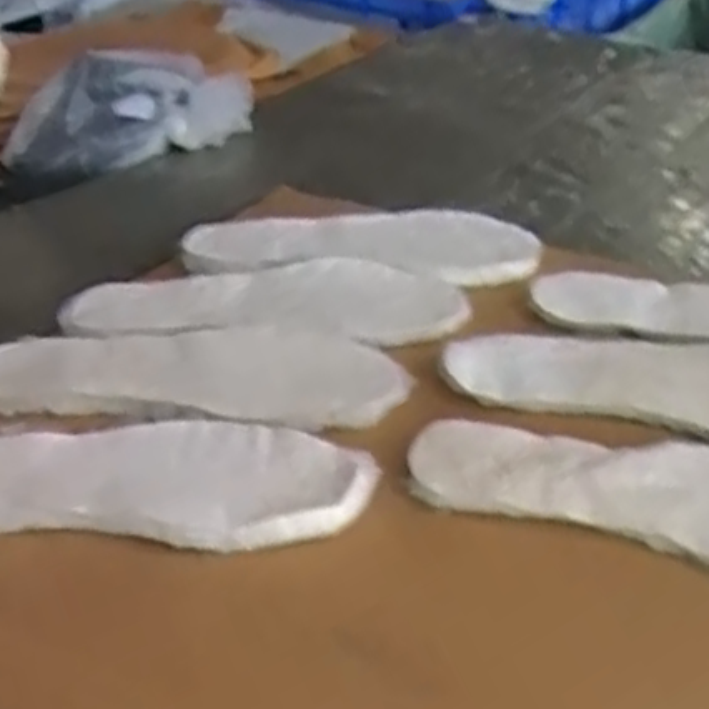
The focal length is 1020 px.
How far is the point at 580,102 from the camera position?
107.5 cm

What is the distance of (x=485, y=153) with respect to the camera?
1.026 metres

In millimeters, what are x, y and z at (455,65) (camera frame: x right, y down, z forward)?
(112, -321, 1142)

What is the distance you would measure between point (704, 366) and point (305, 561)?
0.943ft

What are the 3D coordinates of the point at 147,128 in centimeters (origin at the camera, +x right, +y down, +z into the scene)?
(-20.0, -21.8, 99.4)

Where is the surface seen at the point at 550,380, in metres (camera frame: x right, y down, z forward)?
(0.125, 0.017, 0.651)

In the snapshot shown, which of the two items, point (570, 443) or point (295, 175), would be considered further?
point (295, 175)

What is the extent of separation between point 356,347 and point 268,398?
0.079 m

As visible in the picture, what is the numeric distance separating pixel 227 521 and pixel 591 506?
0.198 m

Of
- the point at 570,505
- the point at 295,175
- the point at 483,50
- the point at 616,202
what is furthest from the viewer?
the point at 483,50

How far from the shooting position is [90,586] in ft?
1.771

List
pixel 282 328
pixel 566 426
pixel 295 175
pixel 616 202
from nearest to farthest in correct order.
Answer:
pixel 566 426, pixel 282 328, pixel 616 202, pixel 295 175

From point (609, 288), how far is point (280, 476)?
0.293 m

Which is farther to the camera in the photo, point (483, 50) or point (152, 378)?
point (483, 50)

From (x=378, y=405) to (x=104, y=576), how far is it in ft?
0.665

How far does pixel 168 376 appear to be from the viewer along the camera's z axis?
0.676 metres

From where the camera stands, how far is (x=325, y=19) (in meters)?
1.387

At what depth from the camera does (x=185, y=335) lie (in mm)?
711

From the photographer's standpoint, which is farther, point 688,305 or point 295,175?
point 295,175

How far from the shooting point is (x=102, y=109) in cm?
98.2

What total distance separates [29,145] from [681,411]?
68.0cm

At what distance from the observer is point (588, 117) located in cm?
105.1

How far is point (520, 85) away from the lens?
1.108m
